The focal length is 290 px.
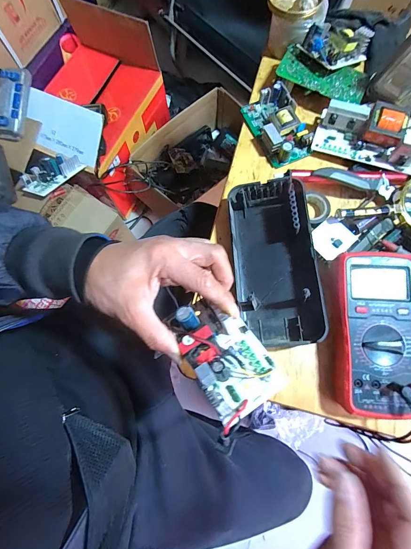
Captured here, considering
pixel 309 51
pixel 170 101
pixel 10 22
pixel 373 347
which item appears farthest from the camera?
pixel 170 101

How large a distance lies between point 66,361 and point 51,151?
618 millimetres

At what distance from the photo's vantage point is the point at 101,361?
0.434 metres

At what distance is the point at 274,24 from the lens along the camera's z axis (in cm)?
47.7

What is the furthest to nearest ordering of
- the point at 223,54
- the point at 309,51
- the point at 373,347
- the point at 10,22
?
the point at 223,54, the point at 10,22, the point at 309,51, the point at 373,347

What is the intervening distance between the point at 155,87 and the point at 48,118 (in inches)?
12.43

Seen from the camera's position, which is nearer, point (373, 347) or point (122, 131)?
point (373, 347)

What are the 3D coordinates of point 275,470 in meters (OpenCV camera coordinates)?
(0.126, 0.350, 0.522)

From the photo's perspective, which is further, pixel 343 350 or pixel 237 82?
pixel 237 82

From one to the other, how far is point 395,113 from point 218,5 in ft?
2.498

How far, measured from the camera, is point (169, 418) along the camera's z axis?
46.5 cm

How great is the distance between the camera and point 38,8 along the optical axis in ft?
2.447

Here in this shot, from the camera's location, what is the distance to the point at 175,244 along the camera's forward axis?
10.62 inches

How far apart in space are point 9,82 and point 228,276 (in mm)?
803

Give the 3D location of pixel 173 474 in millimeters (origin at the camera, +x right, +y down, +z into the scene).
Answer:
(-51, 313, 458)

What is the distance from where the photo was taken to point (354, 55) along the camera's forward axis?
450mm

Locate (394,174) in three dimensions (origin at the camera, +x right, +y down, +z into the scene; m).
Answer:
(0.269, -0.143, 0.405)

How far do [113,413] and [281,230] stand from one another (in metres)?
0.346

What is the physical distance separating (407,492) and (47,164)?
32.67 inches

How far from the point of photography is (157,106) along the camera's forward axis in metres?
0.893

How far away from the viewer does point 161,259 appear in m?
0.251

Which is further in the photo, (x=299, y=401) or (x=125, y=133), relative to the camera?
(x=125, y=133)

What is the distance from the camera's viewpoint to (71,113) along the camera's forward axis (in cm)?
72.4
